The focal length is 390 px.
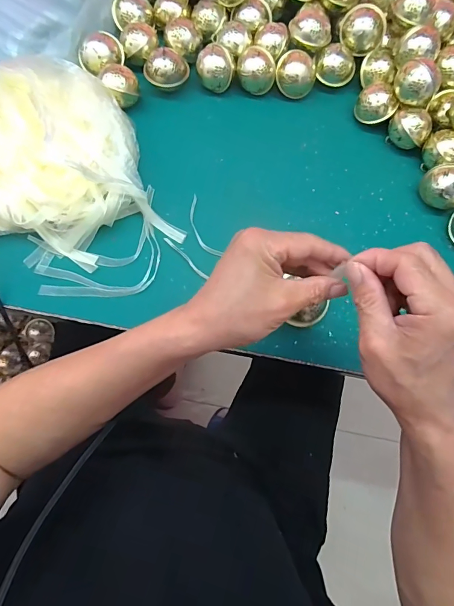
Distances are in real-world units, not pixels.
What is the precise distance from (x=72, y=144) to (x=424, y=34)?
1.654 feet

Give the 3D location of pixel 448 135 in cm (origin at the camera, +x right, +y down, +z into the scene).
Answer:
(30.5, -23.1, 50.6)

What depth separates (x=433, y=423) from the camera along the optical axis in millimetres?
271

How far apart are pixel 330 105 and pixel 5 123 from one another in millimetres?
448

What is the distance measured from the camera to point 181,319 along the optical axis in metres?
0.310

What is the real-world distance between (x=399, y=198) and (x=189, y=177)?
0.294 metres

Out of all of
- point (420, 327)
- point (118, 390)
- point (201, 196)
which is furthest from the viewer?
point (201, 196)

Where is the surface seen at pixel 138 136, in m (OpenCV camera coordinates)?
(-0.125, -0.238, 0.533)

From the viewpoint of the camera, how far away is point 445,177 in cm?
48.3

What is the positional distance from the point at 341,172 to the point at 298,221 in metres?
0.107

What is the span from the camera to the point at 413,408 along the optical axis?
0.271 metres

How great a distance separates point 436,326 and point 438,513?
0.164 metres

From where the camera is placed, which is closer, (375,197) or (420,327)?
(420,327)

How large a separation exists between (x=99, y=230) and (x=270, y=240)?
27.1 centimetres

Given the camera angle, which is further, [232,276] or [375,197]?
[375,197]

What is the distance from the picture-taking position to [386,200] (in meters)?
0.521

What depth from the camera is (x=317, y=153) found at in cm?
53.8

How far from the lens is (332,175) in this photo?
529mm

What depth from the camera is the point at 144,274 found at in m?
0.472

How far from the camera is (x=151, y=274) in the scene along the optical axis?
1.557ft

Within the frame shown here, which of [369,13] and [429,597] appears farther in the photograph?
[369,13]

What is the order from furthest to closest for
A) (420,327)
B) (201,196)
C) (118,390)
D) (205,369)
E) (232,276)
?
1. (205,369)
2. (201,196)
3. (118,390)
4. (232,276)
5. (420,327)

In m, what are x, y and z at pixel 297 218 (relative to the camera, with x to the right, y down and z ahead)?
(0.094, -0.114, 0.505)
